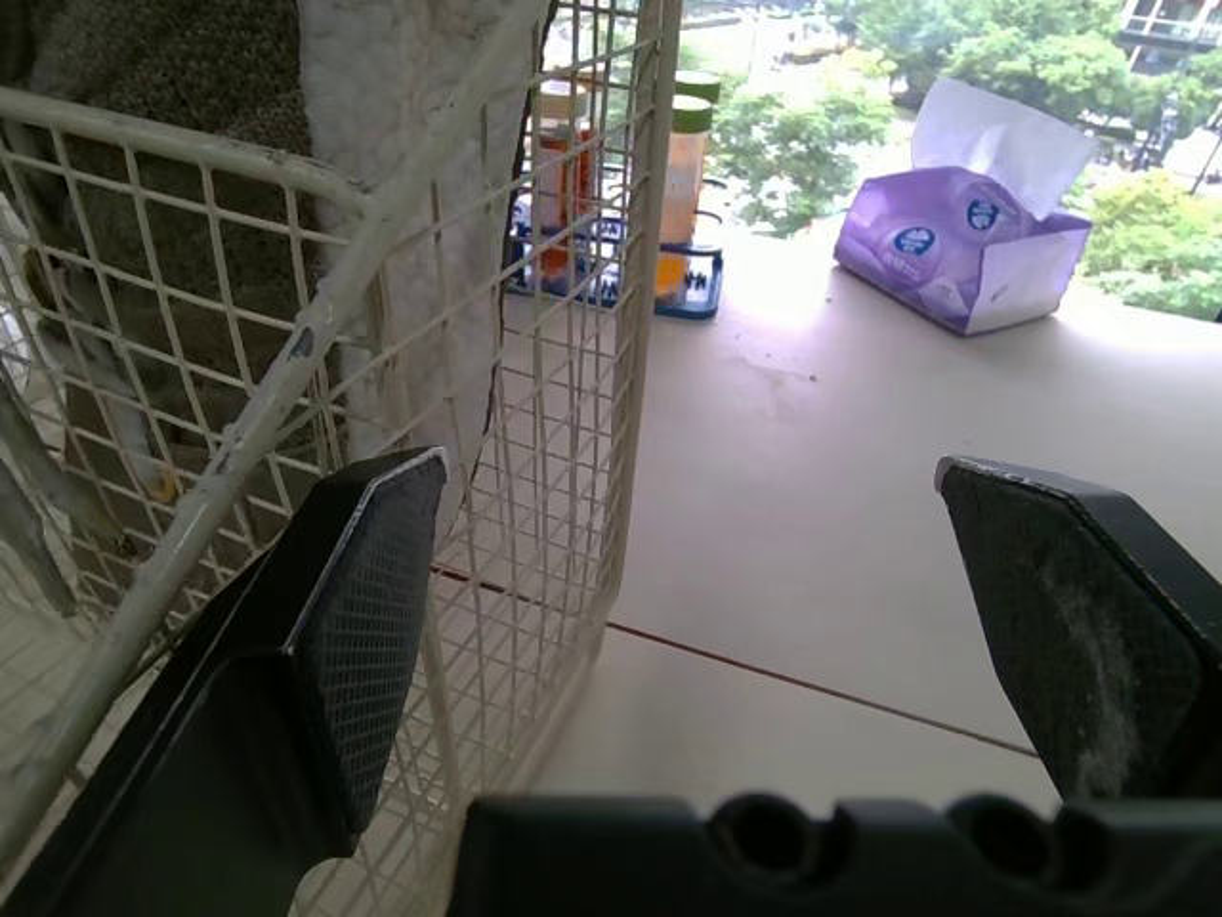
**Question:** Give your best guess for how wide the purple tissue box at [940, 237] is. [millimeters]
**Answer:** Roughly 100mm.

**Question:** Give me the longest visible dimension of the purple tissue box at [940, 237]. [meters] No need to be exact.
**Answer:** Roughly 0.16m.

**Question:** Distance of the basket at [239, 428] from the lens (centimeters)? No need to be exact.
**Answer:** Roughly 8cm.

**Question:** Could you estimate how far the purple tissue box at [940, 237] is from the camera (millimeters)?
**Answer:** Roughly 514mm.

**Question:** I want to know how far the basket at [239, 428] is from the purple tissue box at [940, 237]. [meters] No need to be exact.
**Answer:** Roughly 0.53m.

